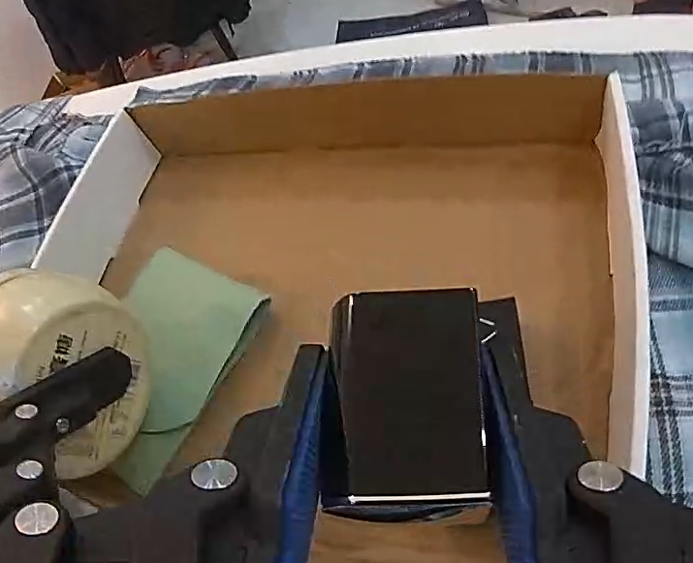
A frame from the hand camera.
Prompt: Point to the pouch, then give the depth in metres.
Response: (193, 329), 0.239 m

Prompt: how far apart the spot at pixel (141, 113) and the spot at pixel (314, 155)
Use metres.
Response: 0.095

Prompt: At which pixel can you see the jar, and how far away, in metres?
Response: (47, 339), 0.183 m

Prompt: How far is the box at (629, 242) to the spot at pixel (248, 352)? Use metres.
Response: 0.148

